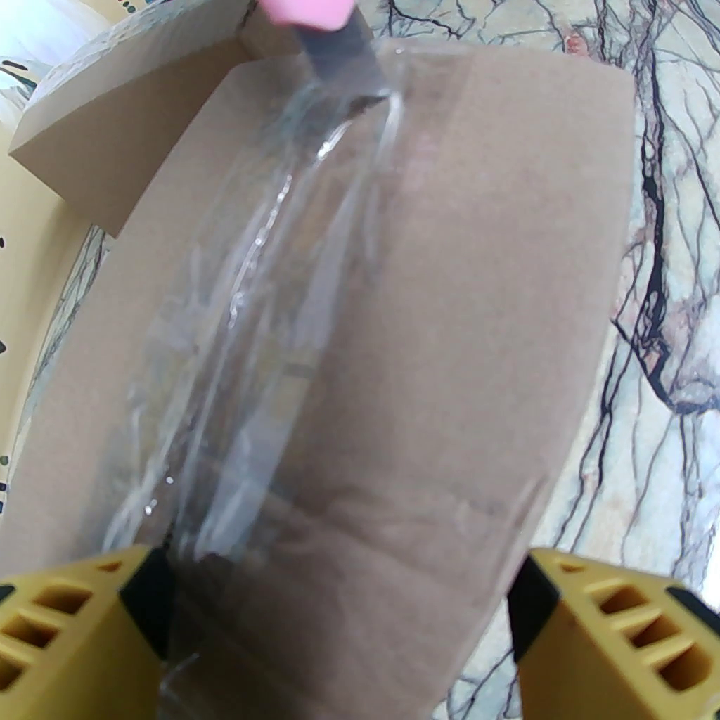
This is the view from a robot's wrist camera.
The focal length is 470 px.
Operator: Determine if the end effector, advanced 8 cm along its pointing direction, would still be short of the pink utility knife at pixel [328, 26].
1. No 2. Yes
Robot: 1. No
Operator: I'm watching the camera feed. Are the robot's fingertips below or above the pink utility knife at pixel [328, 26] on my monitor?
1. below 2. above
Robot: 1. below
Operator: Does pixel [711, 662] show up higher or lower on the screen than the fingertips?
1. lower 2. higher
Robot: 1. lower
